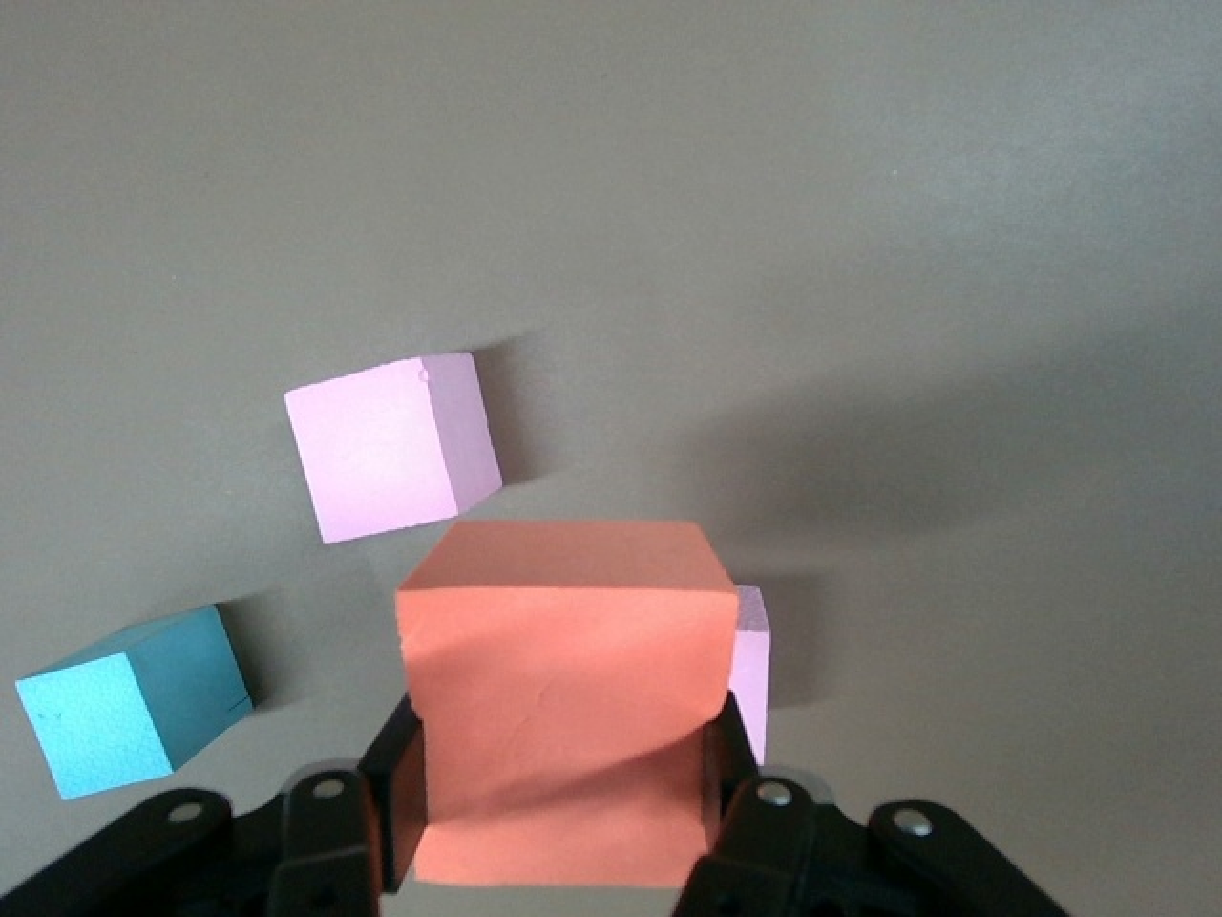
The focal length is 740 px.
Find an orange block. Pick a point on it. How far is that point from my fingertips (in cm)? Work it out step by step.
Where the fingertips would meet: pixel (570, 746), depth ≈ 16.4 cm
Orange block: pixel (569, 644), depth ≈ 13.2 cm
Forward = object depth − fingertip depth = 13.2 − 16.4 = -3.2 cm
Right of the fingertips ≈ 0.2 cm
Down from the fingertips ≈ -3.0 cm
Total distance = √(forward² + right² + down²) = √((-3.2)² + 0.2² + (-3.0)²) = 4.4 cm
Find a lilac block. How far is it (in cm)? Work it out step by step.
Position in the image: (392, 438)
Edge pixels: (304, 469), (486, 424)
Size in pixels = √((486 − 304)² + (469 − 424)²) = 187 px
Real size ≈ 7.8 cm
Depth = focal length × real size ÷ size in pixels = 740 × 7.8 ÷ 187 = 30.9 cm
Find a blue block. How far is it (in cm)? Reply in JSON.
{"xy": [121, 711], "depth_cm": 32.1}
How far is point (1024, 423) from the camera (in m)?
0.315
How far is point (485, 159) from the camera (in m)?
0.326
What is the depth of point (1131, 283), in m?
0.301
